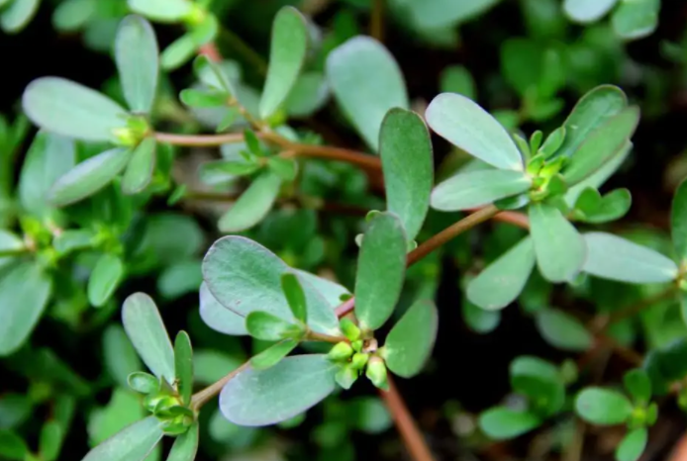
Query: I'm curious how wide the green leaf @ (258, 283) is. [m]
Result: 0.011 meters
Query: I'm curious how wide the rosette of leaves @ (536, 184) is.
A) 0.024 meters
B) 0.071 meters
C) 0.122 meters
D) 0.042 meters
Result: D
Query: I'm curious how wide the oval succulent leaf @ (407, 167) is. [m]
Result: 0.008 meters
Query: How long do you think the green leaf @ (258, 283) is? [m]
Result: 0.024 meters
